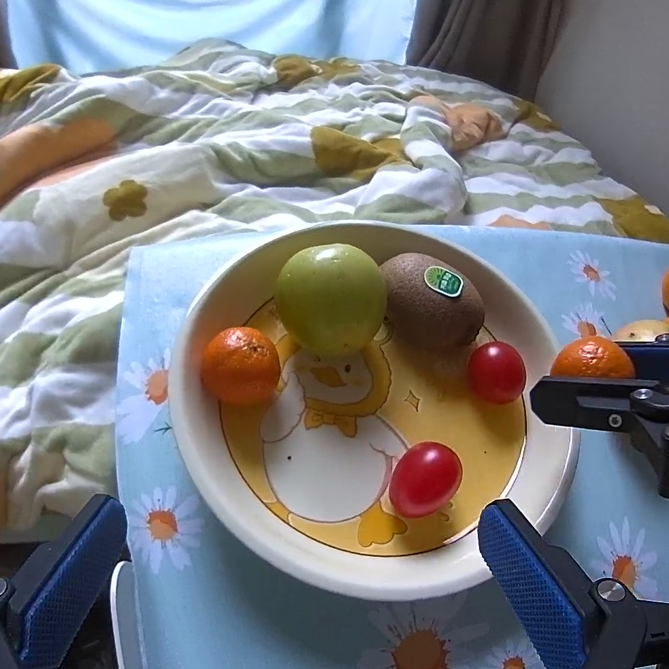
Query: What's the range from the camera to the green apple? Give it in centimeters.
Result: 18.4
Query: Would you mind estimating how wide the small mandarin is? Give it in centimeters.
Result: 3.6
Query: From the camera's point of view, is the cream plate or the kiwi farther away?
Result: kiwi
Query: Kindly provide the distance between the small mandarin at column 239, row 365 and the kiwi at column 433, row 301. Give it in centimeters.
Result: 10.0
